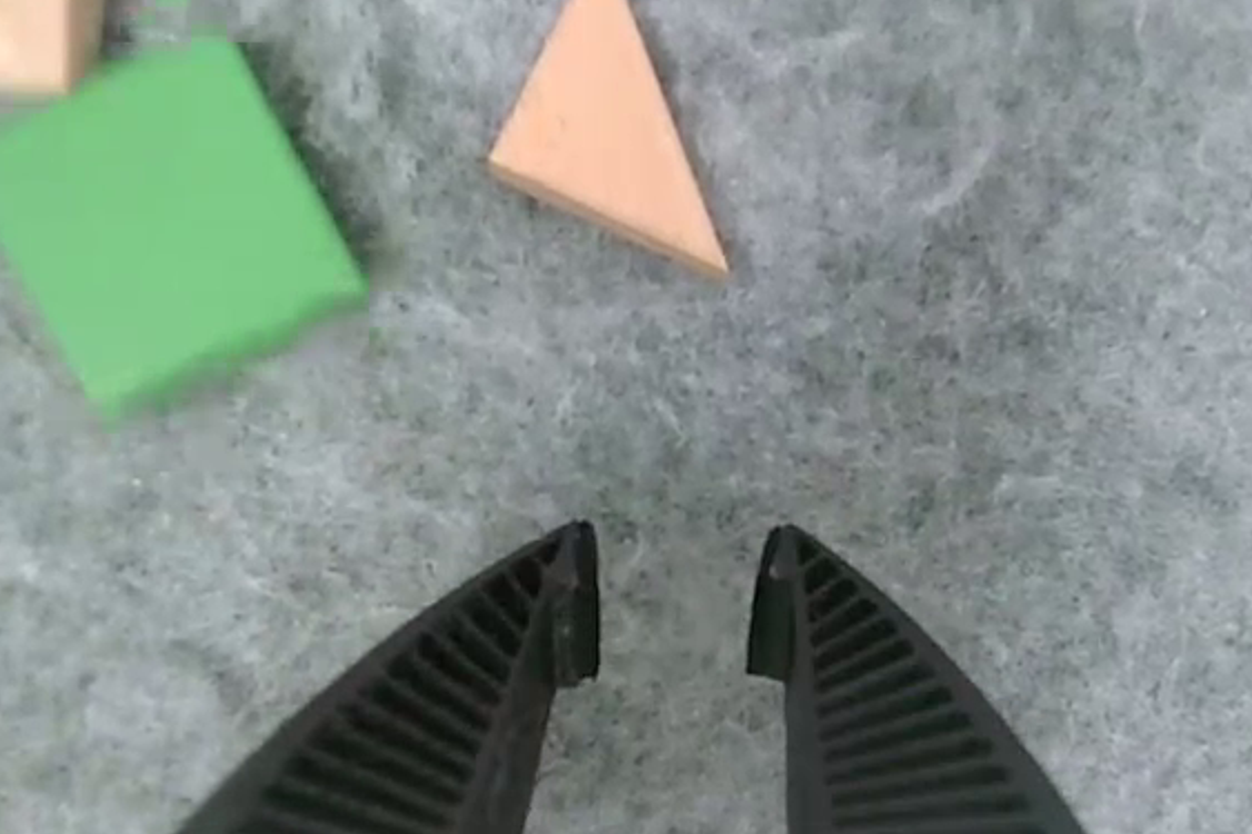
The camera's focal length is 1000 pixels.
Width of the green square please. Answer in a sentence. It's about 0.034 meters across.
